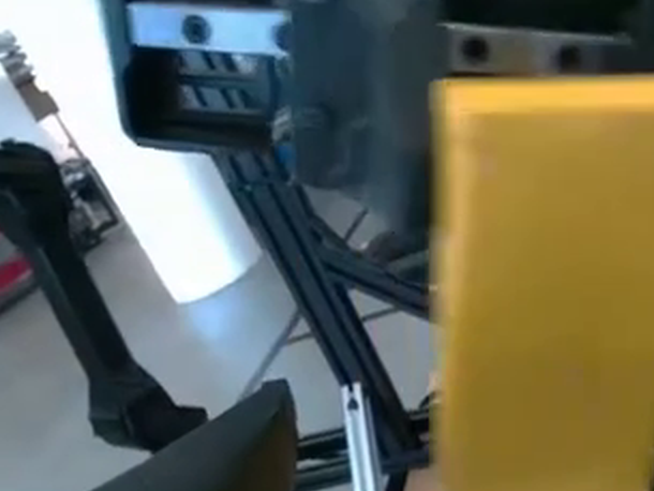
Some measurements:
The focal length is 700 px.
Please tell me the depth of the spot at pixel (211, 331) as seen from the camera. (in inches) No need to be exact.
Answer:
The spot at pixel (211, 331) sits about 164 inches away.
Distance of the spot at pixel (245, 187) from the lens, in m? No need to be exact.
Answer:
Roughly 0.58 metres from the viewpoint.
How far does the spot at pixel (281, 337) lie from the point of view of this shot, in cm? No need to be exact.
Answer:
Looks like 361 centimetres.
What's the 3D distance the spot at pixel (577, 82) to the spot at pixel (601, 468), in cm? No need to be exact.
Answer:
Approximately 5 centimetres.
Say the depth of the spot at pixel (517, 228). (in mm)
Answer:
It's roughly 81 millimetres from the lens.
